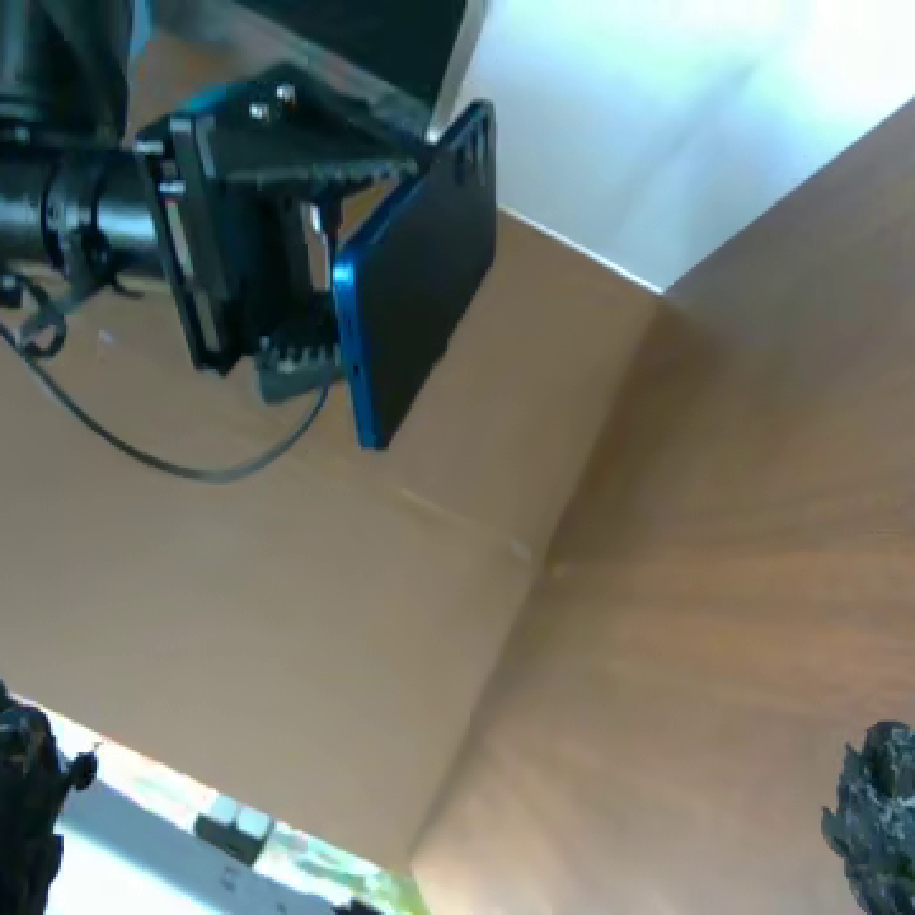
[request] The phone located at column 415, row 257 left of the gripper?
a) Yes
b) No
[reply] a
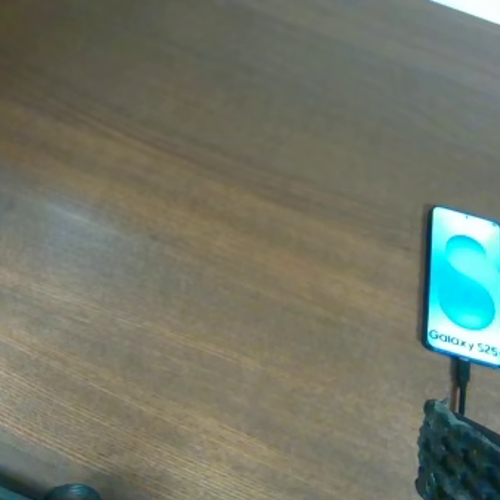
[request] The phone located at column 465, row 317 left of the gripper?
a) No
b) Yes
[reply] a
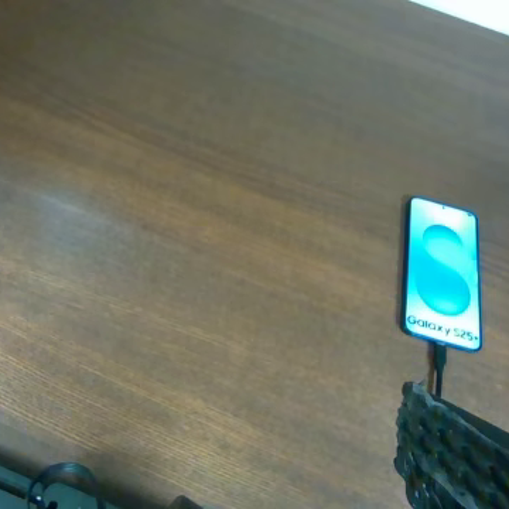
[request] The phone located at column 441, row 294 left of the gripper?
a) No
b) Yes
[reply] a
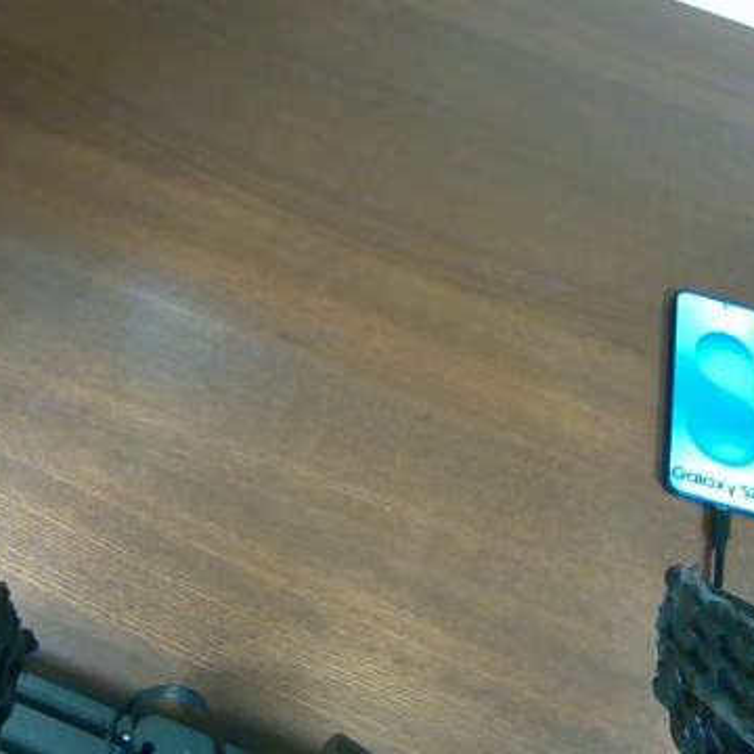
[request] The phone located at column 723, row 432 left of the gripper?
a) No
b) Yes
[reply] a
